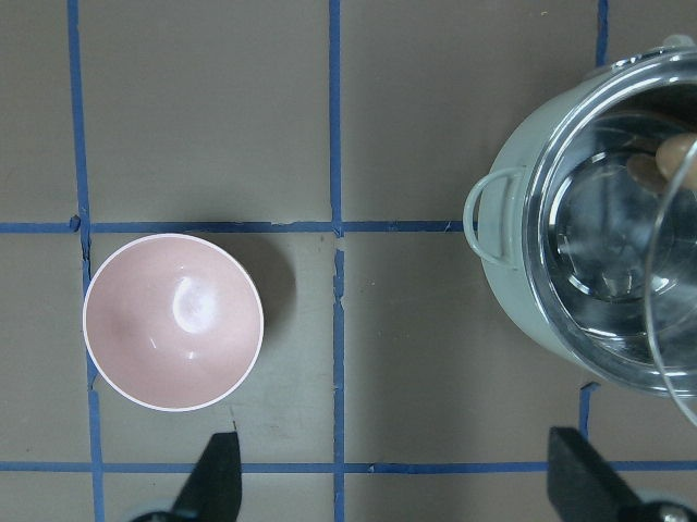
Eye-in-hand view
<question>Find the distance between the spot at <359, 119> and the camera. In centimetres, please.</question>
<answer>46.8 centimeters.</answer>
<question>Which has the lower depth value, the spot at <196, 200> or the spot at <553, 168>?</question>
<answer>The spot at <553, 168>.</answer>
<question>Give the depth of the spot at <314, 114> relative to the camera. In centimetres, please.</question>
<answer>46.8 centimeters.</answer>
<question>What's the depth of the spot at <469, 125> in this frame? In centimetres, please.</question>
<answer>46.8 centimeters.</answer>
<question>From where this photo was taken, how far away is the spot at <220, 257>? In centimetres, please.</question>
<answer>43.0 centimeters.</answer>
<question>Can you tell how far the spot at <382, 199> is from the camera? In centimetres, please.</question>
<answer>47.5 centimeters.</answer>
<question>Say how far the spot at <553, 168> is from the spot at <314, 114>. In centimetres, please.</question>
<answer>22.5 centimeters.</answer>
